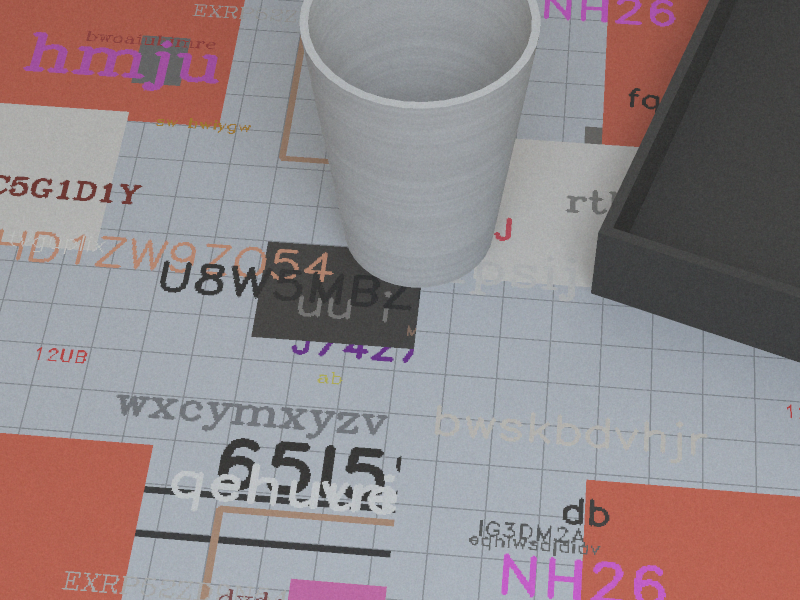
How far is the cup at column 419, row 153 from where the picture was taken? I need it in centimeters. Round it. 67
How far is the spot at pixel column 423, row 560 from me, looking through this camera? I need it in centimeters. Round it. 68
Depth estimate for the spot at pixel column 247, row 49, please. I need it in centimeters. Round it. 83
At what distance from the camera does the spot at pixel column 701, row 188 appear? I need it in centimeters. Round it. 78
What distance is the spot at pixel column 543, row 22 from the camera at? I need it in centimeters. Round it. 84
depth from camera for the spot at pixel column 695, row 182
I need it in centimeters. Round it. 78
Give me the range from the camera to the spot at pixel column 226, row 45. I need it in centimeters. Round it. 83
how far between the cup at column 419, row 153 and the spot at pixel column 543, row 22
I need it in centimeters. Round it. 19
